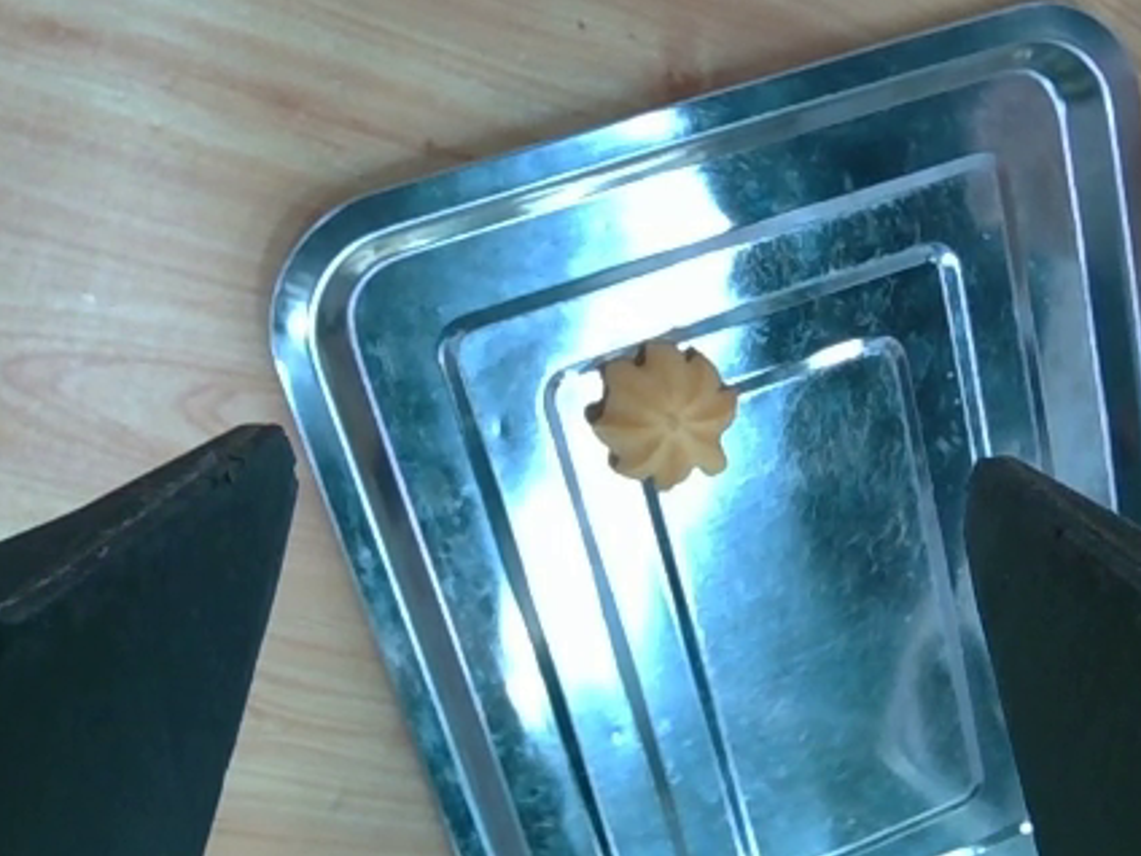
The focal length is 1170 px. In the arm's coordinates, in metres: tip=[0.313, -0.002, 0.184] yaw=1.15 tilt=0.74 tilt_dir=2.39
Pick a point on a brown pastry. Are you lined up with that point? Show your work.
Brown pastry: at (663, 418)
Going straight down, the gripper lands at: (454, 279)
Offset right in the picture ≈ 0.059 m
Offset up in the picture ≈ -0.041 m
Picture right, in the arm's axes = (cos(yaw), sin(yaw)) = (cos(1.15), sin(1.15)) = (0.408, 0.913)
Picture up, in the arm's axes = (-sin(yaw), cos(yaw)) = (-0.913, 0.408)
Move = offset right × picture right + offset up × picture up = 0.059 × (0.408, 0.913) + (-0.041) × (-0.913, 0.408) = (0.062, 0.037) m
New position = tip + move = (0.313, -0.002) + (0.062, 0.037) = (0.375, 0.035) m
Length of the move = √(0.062² + 0.037²) = 0.072 m
Lined up (within 0.02 m)? 0.072 ≥ 0.02, so no
